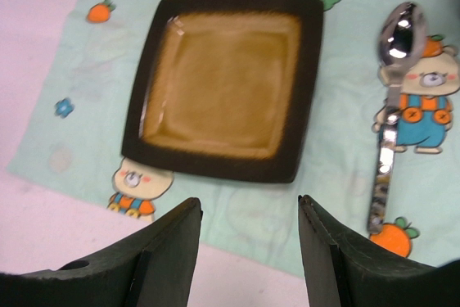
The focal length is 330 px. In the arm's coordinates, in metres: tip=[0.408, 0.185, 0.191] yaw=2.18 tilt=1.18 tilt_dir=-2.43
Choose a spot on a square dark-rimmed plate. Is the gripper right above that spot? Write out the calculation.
Square dark-rimmed plate: at (224, 83)
Spot straight below the gripper: (298, 230)
Error right in the picture ~ -0.069 m
Error up in the picture ~ 0.157 m
Picture right, in the arm's axes = (cos(yaw), sin(yaw)) = (cos(2.18), sin(2.18)) = (-0.572, 0.820)
Picture up, in the arm's axes = (-sin(yaw), cos(yaw)) = (-0.820, -0.572)
Move = error right * picture right + error up * picture up = -0.069 * (-0.572, 0.820) + 0.157 * (-0.820, -0.572) = (-0.089, -0.146) m
New position = tip + move = (0.408, 0.185) + (-0.089, -0.146) = (0.319, 0.039) m
Length of the move = sqrt((-0.089)**2 + (-0.146)**2) = 0.171 m
Lined up (within 0.02 m)? 0.171 >= 0.02, so no
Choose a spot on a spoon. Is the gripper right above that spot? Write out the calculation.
Spoon: at (401, 46)
Spot straight below the gripper: (298, 230)
Error right in the picture ~ 0.106 m
Error up in the picture ~ 0.159 m
Picture right, in the arm's axes = (cos(yaw), sin(yaw)) = (cos(2.18), sin(2.18)) = (-0.572, 0.820)
Picture up, in the arm's axes = (-sin(yaw), cos(yaw)) = (-0.820, -0.572)
Move = error right * picture right + error up * picture up = 0.106 * (-0.572, 0.820) + 0.159 * (-0.820, -0.572) = (-0.191, -0.004) m
New position = tip + move = (0.408, 0.185) + (-0.191, -0.004) = (0.217, 0.181) m
Length of the move = sqrt((-0.191)**2 + (-0.004)**2) = 0.191 m
Lined up (within 0.02 m)? 0.191 >= 0.02, so no
